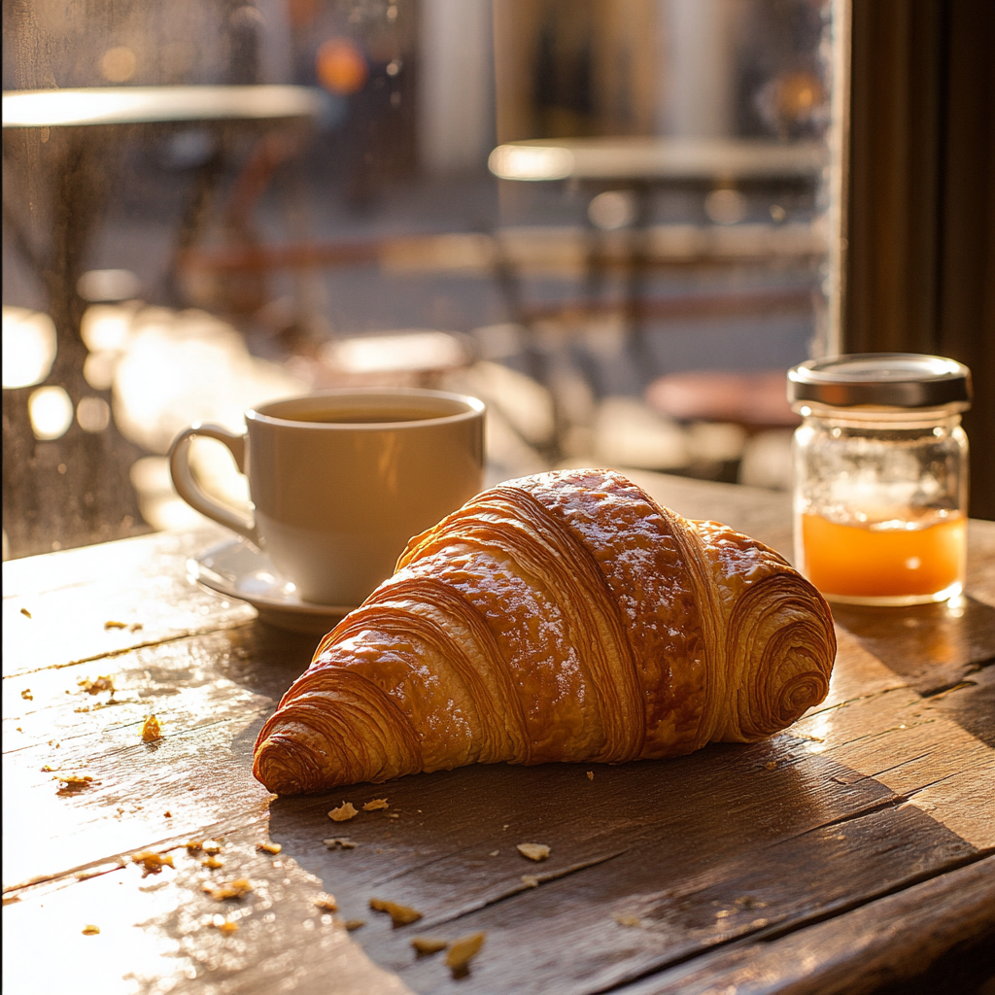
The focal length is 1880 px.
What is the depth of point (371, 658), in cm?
48.7
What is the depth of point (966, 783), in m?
0.49
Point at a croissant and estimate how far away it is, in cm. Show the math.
Pixel: (555, 640)
Opposite edges: (264, 724), (818, 593)
Span in the image = sqrt((818 - 264)^2 + (724 - 593)^2) = 569 px
Real span ≈ 14.9 cm
Distance from the camera = focal length * real span / span in the image = 1880 * 14.9 / 569 = 49.2 cm
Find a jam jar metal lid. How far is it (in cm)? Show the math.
Pixel: (881, 380)
Opposite edges: (788, 380), (969, 380)
Span in the image = 969 - 788 = 181 px
Real span ≈ 5.9 cm
Distance from the camera = focal length * real span / span in the image = 1880 * 5.9 / 181 = 61.3 cm
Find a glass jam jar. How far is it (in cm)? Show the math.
Pixel: (881, 475)
Opposite edges: (877, 353), (885, 603)
Span in the image = sqrt((885 - 877)^2 + (603 - 353)^2) = 250 px
Real span ≈ 8.4 cm
Distance from the camera = focal length * real span / span in the image = 1880 * 8.4 / 250 = 63.2 cm
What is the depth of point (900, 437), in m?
0.64
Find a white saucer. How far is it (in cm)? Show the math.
Pixel: (260, 587)
Opposite edges: (201, 555), (334, 625)
Span in the image = sqrt((334 - 201)^2 + (625 - 555)^2) = 150 px
Real span ≈ 4.9 cm
Distance from the camera = focal length * real span / span in the image = 1880 * 4.9 / 150 = 61.4 cm
